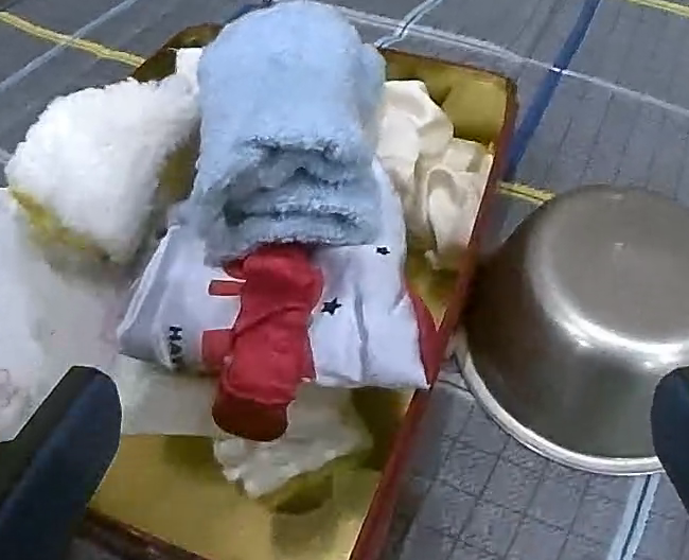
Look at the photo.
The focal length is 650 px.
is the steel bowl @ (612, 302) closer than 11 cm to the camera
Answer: no
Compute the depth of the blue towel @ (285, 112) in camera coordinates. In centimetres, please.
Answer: about 17.2 cm
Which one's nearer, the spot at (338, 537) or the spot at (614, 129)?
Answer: the spot at (338, 537)
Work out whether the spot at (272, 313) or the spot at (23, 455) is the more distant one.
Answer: the spot at (272, 313)
